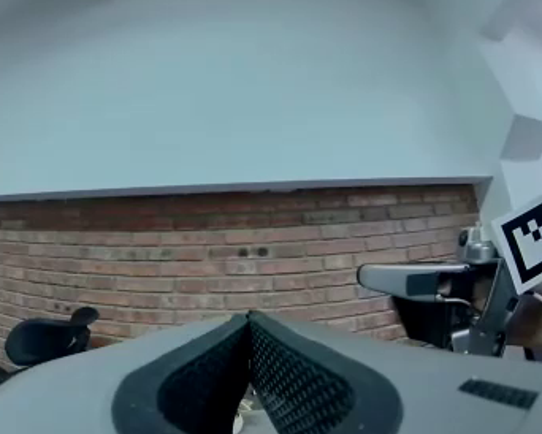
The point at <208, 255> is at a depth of 84 cm.
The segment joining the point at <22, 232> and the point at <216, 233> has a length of 91 cm.
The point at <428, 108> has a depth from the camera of 93 cm.
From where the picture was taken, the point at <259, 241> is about 87 cm away.
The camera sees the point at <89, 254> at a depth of 78 cm.
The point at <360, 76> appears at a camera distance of 91 cm.
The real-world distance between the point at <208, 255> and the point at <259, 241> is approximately 19 cm.
